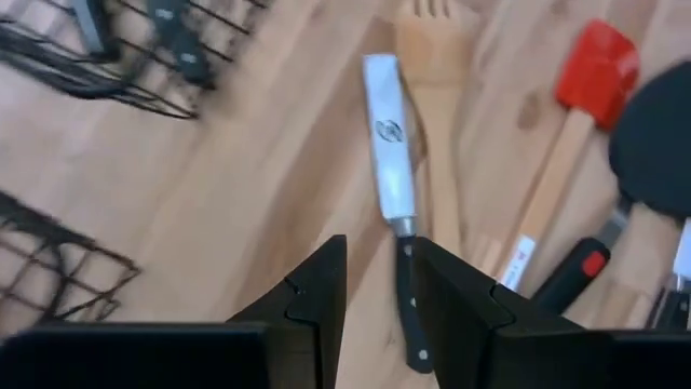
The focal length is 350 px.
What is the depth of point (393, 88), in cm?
26.7
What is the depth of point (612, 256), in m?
0.286
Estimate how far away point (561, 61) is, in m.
0.299
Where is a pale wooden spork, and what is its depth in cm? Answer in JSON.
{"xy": [435, 25], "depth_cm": 28.7}
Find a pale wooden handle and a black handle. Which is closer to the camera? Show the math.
Pale wooden handle: at (569, 145), depth ~ 29.0 cm
Black handle: at (586, 259), depth ~ 25.9 cm
Compare the depths: 25.9 < 29.0
Closer: black handle
